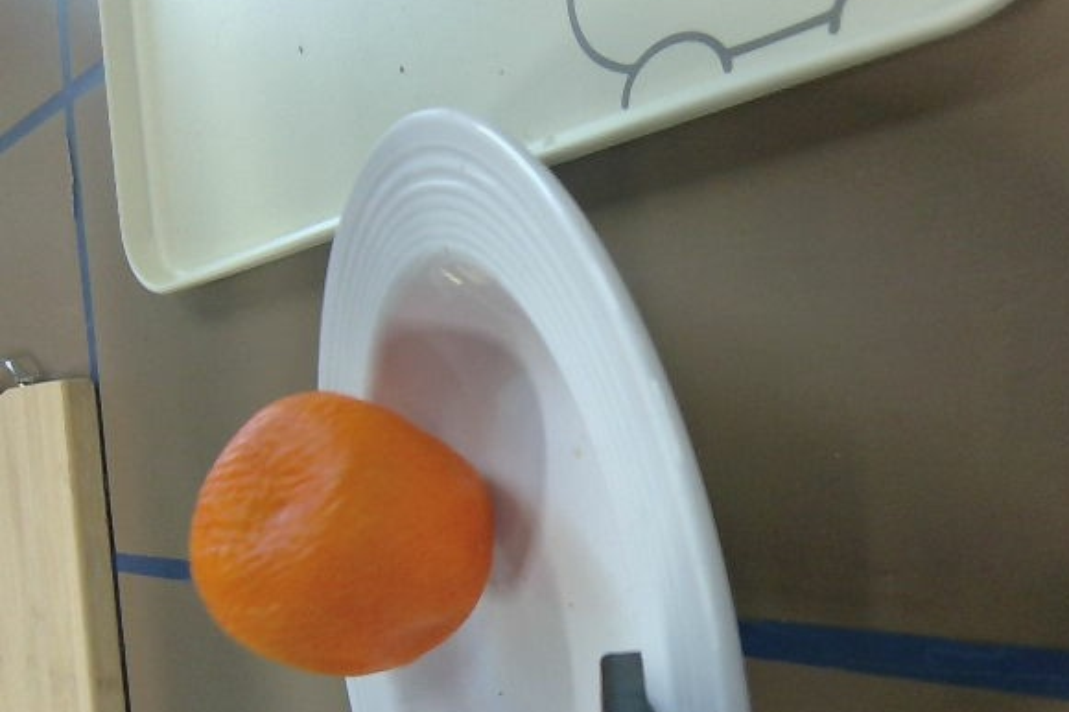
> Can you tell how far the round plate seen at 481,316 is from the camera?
The round plate seen at 481,316 sits about 22.3 cm away.
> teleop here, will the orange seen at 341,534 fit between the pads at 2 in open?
No
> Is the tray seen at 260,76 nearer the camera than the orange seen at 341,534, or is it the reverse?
The orange is closer to the camera.
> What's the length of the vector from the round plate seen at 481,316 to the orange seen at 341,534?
About 6.7 cm apart.
